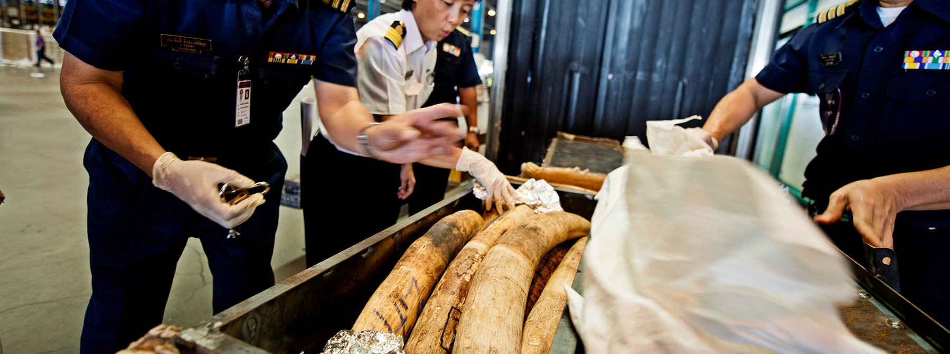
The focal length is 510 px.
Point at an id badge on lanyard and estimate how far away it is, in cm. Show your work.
Pixel: (243, 96)
Endpoints: (241, 126), (245, 58)
Size in pixels = sqrt((245 - 241)^2 + (126 - 58)^2) = 68 px
Actual size: about 13.6 cm
Distance = focal length * actual size / size in pixels = 510 * 13.6 / 68 = 102.0 cm
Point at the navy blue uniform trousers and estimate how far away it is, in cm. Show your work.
Pixel: (344, 199)
Endpoints: (311, 266), (359, 156)
Size in pixels = sqrt((359 - 311)^2 + (266 - 156)^2) = 120 px
Actual size: about 36.0 cm
Distance = focal length * actual size / size in pixels = 510 * 36.0 / 120 = 153.0 cm
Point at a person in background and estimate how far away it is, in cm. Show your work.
Pixel: (449, 91)
Endpoints: (428, 206), (462, 29)
Size in pixels = sqrt((462 - 428)^2 + (206 - 29)^2) = 180 px
Actual size: about 68.5 cm
Distance = focal length * actual size / size in pixels = 510 * 68.5 / 180 = 194.1 cm
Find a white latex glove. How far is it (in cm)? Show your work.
Pixel: (204, 188)
Endpoints: (154, 165), (253, 211)
Size in pixels = sqrt((253 - 154)^2 + (211 - 165)^2) = 109 px
Actual size: about 19.0 cm
Distance = focal length * actual size / size in pixels = 510 * 19.0 / 109 = 88.9 cm
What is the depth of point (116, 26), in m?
0.87
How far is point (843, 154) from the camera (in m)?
1.24
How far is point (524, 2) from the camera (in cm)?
231.2
